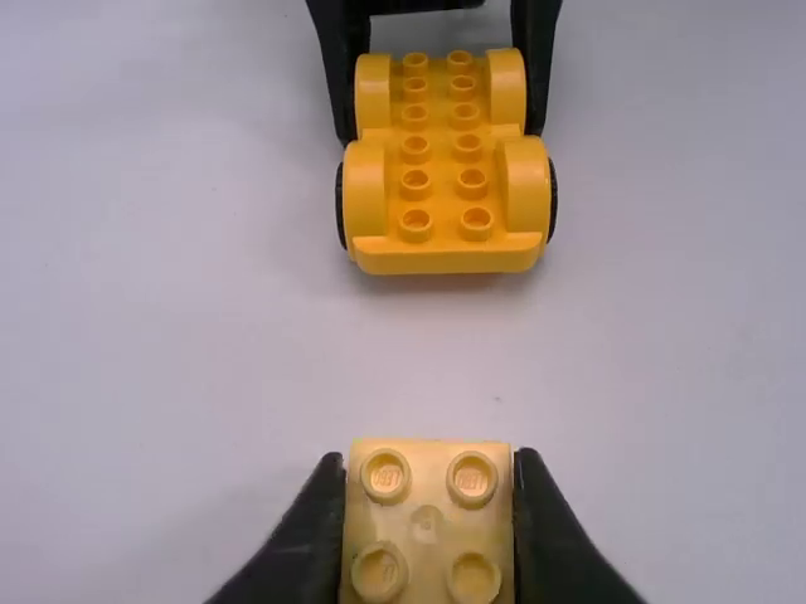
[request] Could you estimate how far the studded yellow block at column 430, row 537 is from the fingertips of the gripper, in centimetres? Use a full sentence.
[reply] The studded yellow block at column 430, row 537 lies roughly 1.3 cm from the fingertips.
